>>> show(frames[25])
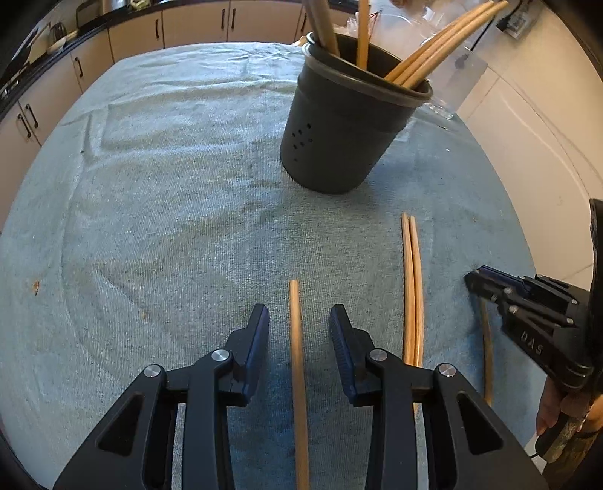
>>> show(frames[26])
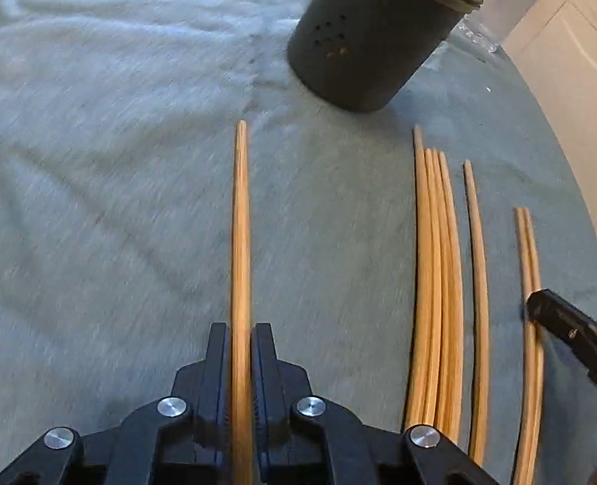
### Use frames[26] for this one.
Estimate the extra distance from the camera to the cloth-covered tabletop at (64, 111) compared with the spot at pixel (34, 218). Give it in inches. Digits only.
0.9

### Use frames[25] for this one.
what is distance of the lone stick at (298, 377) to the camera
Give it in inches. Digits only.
4.6

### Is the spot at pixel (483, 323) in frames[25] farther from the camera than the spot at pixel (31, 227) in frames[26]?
yes

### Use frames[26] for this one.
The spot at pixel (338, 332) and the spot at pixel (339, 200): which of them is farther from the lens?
spot at pixel (339, 200)

